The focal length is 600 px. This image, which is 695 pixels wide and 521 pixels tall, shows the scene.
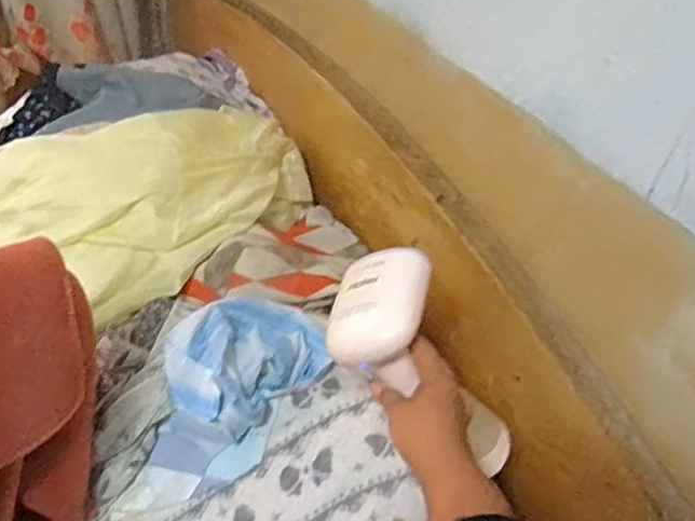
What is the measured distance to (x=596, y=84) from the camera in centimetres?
63.8

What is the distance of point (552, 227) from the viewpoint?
0.85m

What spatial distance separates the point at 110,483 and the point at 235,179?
46.8 centimetres

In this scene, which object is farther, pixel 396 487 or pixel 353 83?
pixel 353 83

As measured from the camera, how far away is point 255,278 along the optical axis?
0.85 m

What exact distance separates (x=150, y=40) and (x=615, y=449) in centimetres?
151.7

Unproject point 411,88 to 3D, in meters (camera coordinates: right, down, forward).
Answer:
(0.089, -0.246, 0.894)

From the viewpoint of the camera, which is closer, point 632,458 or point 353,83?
point 632,458

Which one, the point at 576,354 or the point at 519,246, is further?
the point at 519,246

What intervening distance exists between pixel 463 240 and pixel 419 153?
0.14 m

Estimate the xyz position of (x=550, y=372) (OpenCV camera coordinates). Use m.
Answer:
(0.237, 0.134, 0.762)

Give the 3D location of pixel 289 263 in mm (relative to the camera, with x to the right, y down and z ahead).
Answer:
(-85, 5, 875)

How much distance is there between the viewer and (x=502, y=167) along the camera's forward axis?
34.00 inches

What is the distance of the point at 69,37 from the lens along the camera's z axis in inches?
53.29

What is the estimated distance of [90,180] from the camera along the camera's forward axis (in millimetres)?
780

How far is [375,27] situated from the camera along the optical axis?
0.90 meters

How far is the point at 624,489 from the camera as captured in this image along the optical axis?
0.72 m

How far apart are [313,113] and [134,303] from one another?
494 mm

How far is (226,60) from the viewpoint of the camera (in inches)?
49.96

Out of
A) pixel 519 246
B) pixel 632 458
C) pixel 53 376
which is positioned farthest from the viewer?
pixel 519 246

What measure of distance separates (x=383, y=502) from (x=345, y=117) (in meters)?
0.57

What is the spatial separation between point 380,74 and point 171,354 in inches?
20.16

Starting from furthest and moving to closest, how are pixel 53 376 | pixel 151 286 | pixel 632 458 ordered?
pixel 151 286 → pixel 632 458 → pixel 53 376
